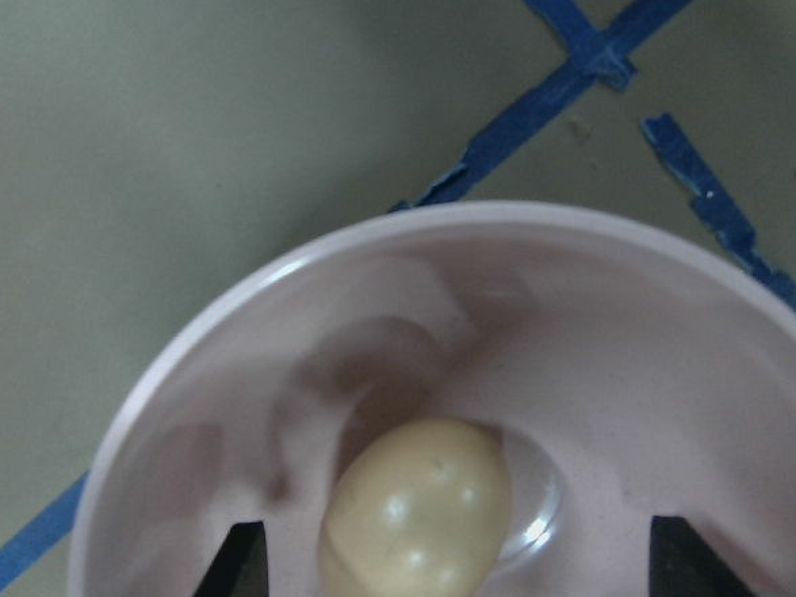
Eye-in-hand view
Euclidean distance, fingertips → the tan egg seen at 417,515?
About 0.8 in.

